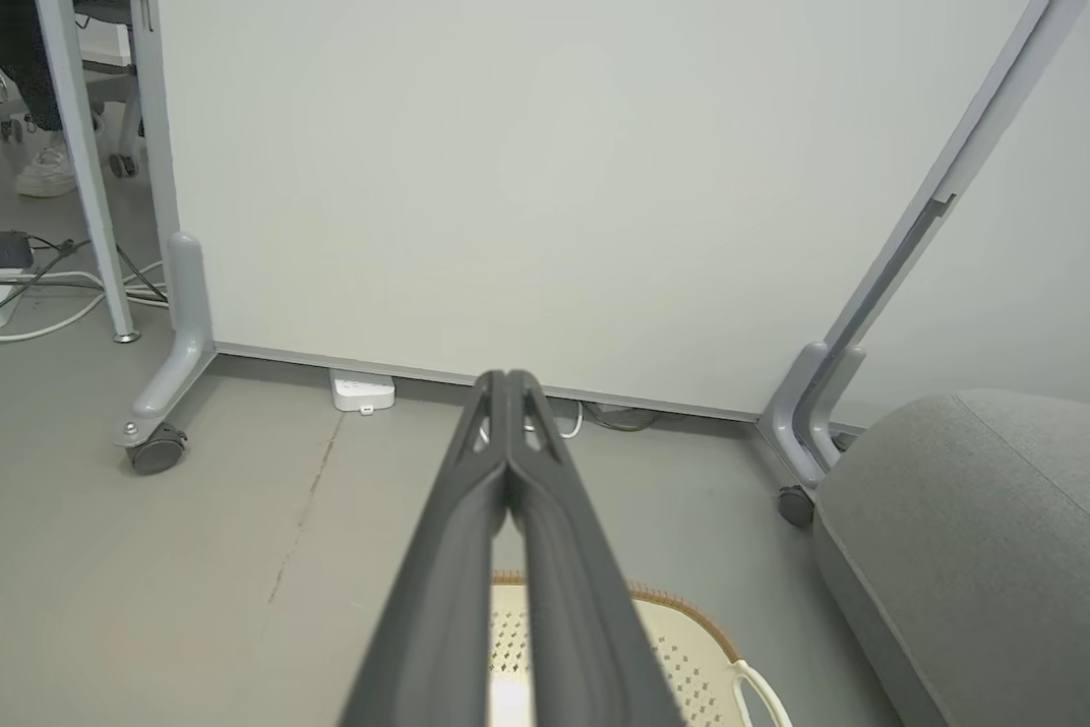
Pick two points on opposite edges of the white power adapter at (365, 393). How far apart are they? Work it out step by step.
Real size ≈ 9.3 cm
Edge pixels: (333, 389), (393, 398)
Size in pixels = sqrt((393 - 333)^2 + (398 - 389)^2) = 61 px
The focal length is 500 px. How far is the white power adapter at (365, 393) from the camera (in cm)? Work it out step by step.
Distance = focal length * real size / size in pixels = 500 * 9.3 / 61 = 76.2 cm
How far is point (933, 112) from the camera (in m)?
0.610
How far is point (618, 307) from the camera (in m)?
0.741
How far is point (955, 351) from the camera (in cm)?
84.0
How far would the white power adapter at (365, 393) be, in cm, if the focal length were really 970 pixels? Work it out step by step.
Distance = focal length * real size / size in pixels = 970 * 9.3 / 61 = 147.9 cm
